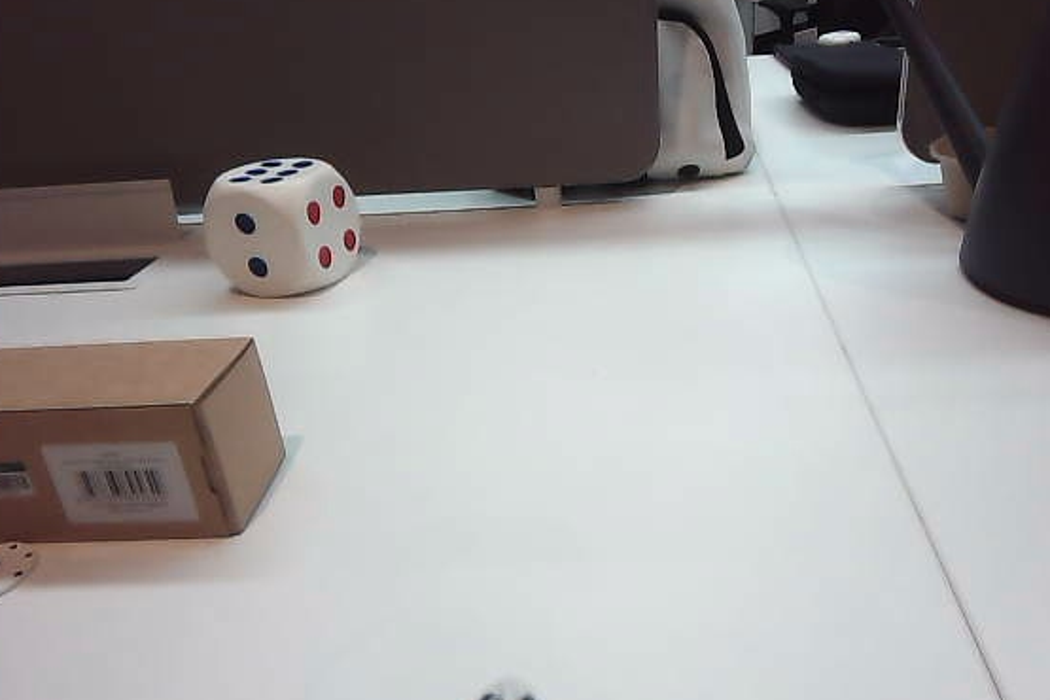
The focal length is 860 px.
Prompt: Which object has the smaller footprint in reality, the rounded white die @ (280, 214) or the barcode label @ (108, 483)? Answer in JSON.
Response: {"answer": "barcode label"}

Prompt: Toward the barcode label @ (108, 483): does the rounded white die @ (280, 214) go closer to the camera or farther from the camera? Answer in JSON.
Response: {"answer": "closer"}

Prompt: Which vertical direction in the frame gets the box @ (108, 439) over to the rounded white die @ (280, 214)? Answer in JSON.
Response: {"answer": "up"}

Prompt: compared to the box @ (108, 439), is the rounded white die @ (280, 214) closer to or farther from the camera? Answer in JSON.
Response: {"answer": "farther"}

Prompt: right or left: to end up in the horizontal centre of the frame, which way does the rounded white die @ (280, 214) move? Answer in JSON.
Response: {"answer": "right"}

